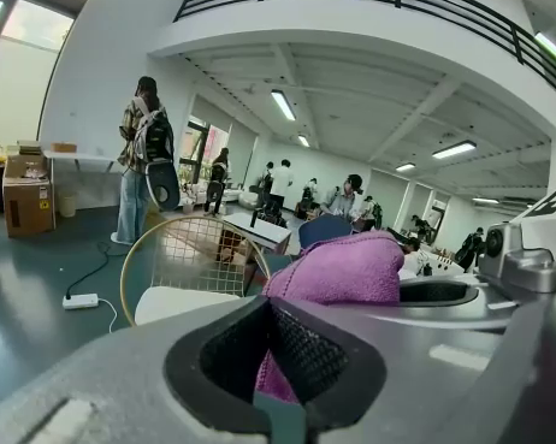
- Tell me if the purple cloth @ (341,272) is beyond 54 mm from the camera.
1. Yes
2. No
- 1
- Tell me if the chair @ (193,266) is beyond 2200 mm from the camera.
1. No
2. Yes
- 1
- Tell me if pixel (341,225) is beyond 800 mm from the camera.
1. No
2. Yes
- 2
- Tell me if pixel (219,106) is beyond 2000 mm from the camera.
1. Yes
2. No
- 1
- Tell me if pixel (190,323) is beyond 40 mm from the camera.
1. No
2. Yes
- 2
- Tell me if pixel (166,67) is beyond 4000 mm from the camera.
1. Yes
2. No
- 2
